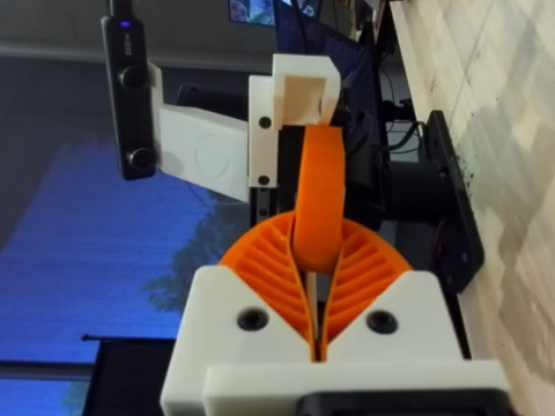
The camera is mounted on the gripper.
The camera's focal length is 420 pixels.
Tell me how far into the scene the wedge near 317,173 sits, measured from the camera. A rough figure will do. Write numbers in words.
fifteen centimetres
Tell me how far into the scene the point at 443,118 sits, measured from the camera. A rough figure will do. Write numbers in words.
forty-five centimetres
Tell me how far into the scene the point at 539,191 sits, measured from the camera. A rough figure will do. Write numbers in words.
twenty-seven centimetres
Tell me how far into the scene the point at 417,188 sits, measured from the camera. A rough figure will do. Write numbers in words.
forty centimetres
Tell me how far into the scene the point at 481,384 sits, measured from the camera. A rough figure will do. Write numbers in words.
nine centimetres
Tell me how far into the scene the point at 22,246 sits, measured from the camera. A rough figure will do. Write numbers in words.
two hundred forty-four centimetres
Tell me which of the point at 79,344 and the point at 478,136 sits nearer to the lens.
the point at 478,136
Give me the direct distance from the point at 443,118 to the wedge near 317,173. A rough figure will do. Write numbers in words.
thirty-five centimetres
